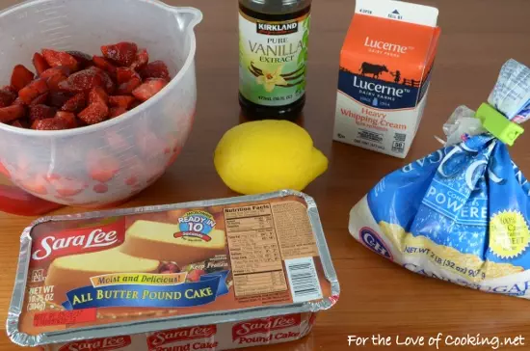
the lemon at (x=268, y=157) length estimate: 9 centimeters
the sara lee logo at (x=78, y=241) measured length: 6 centimeters
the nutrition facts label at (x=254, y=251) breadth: 3 centimeters
